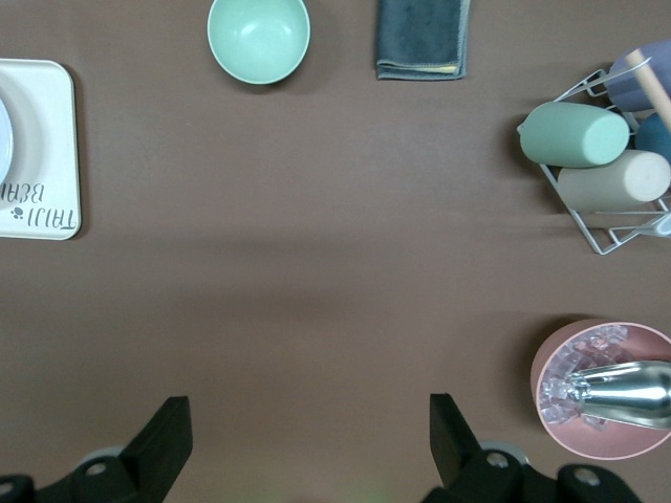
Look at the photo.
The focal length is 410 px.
Determine whether point [151, 321] is located at a distance greater than 300 millimeters from the camera. Reply YES or NO. Answer: YES.
Checking: how far is point [597, 318] from my camera right now? Answer: 618 millimeters.
Checking: how far is point [515, 247] from my camera right now? Answer: 607 millimeters.
Depth-wise, which is further back, point [495, 34] or point [442, 429]? Answer: Point [495, 34].
Q: distance between point [388, 141] and point [597, 318]? Answer: 418 millimeters.
Let me know the depth of point [211, 315]. Answer: 651 millimeters.
